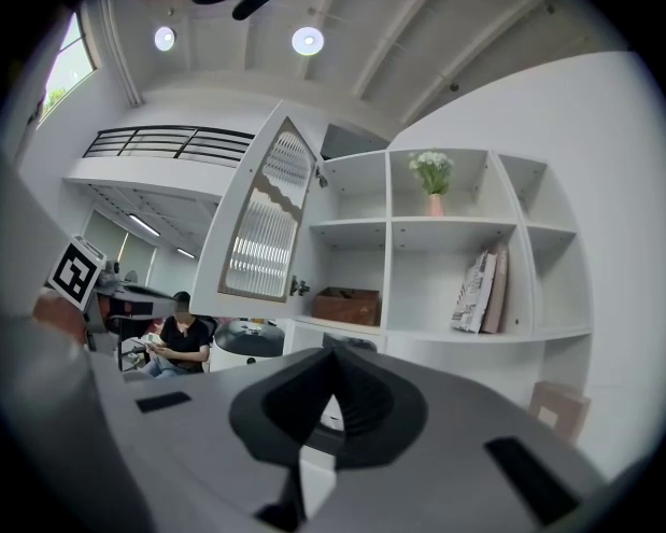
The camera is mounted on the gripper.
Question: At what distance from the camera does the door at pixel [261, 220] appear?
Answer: The door at pixel [261, 220] sits about 375 mm away.

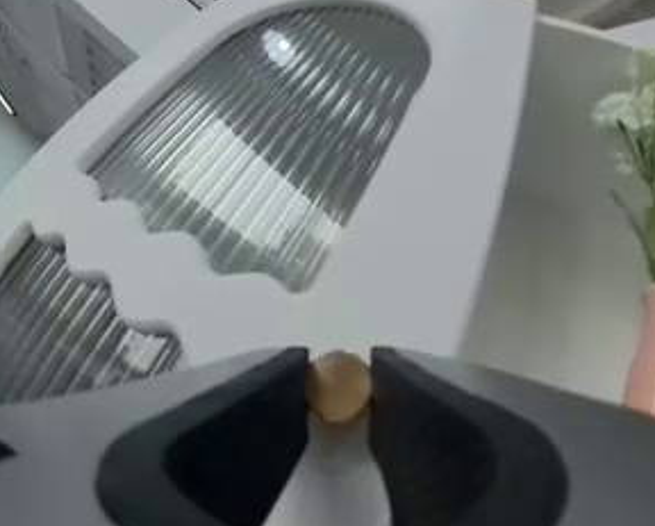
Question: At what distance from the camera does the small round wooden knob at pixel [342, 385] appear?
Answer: The small round wooden knob at pixel [342, 385] sits about 115 mm away.

